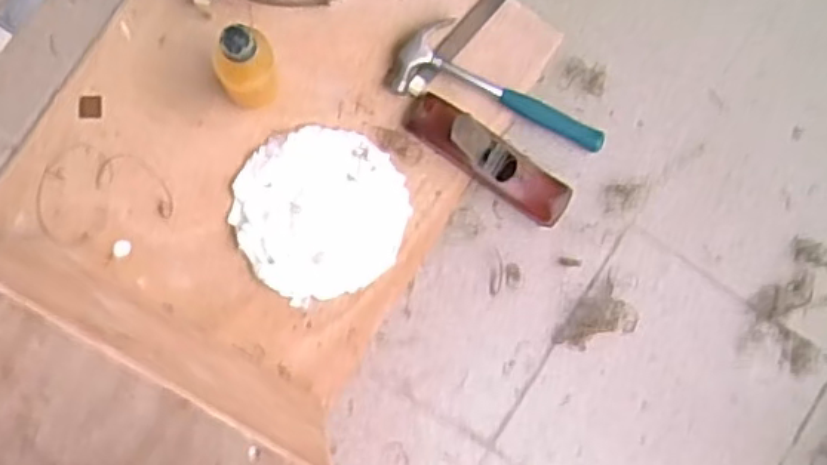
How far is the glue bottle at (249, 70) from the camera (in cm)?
80.1
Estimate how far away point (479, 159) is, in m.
0.876
